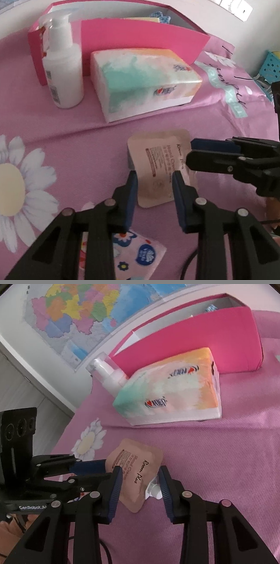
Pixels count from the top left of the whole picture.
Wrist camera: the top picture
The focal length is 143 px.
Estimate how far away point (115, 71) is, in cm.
12.2
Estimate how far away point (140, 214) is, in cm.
11.9
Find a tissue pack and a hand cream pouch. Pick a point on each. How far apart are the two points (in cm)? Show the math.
Tissue pack: pixel (142, 86), depth ≈ 13.0 cm
Hand cream pouch: pixel (158, 156), depth ≈ 13.3 cm
Difference across the image ≈ 6.8 cm
Depth difference = 13.3 − 13.0 = 0.3 cm
Straight-line distance = √(difference across the image² + depth difference²) = √(6.8² + 0.3²) = 6.8 cm
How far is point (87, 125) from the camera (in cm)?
14.4
